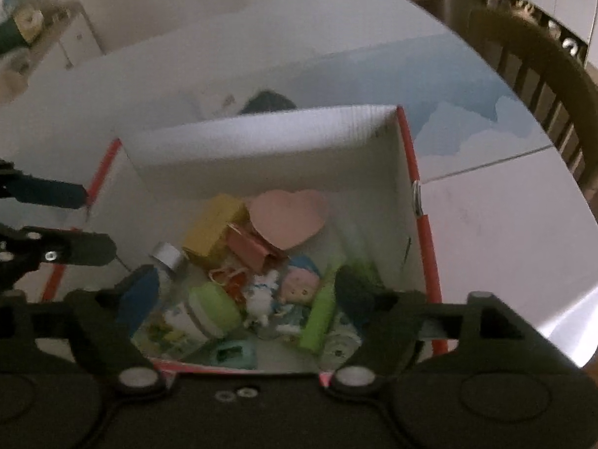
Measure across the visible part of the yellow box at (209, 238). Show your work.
Real span ~ 7.5 cm
Edges: (195, 263), (233, 197)
Apparent span = sqrt((233 - 195)**2 + (263 - 197)**2) = 76 px
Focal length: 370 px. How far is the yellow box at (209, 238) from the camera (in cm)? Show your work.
Depth = focal length * real span / apparent span = 370 * 7.5 / 76 = 36.5 cm
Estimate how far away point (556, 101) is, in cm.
43.3
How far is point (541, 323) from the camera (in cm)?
22.8
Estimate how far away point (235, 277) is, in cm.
33.1
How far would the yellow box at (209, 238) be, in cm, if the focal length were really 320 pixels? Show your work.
Depth = focal length * real span / apparent span = 320 * 7.5 / 76 = 31.6 cm
